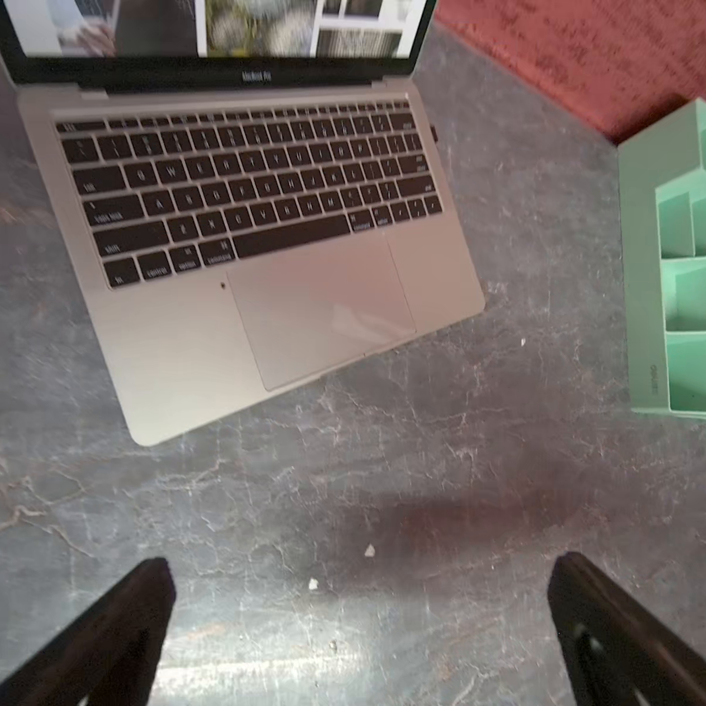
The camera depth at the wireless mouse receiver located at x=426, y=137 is 370 mm.
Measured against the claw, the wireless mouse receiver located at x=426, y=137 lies right.
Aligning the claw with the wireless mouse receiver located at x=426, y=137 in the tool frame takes 60 mm to the right and 86 mm up.
